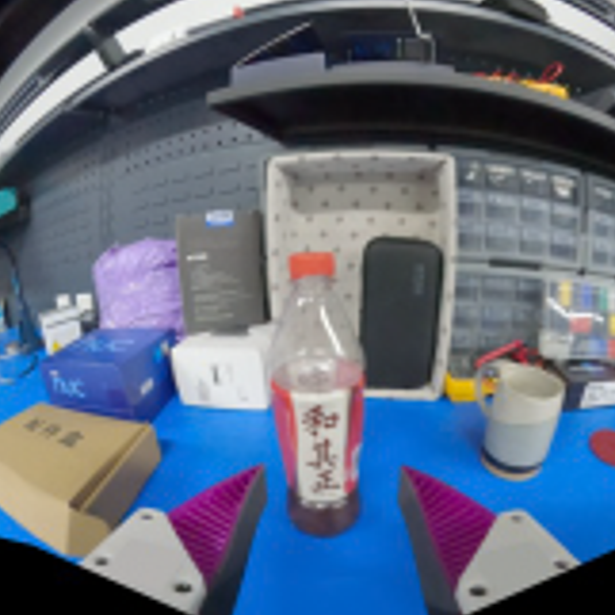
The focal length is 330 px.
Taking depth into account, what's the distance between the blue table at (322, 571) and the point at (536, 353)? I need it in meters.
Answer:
approx. 0.449 m
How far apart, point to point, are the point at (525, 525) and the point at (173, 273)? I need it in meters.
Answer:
approx. 0.572 m
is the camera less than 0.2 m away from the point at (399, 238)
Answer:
no
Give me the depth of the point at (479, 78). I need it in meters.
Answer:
approx. 0.284 m
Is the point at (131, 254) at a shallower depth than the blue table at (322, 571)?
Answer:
no
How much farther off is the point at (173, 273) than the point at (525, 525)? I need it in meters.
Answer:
approx. 0.473 m
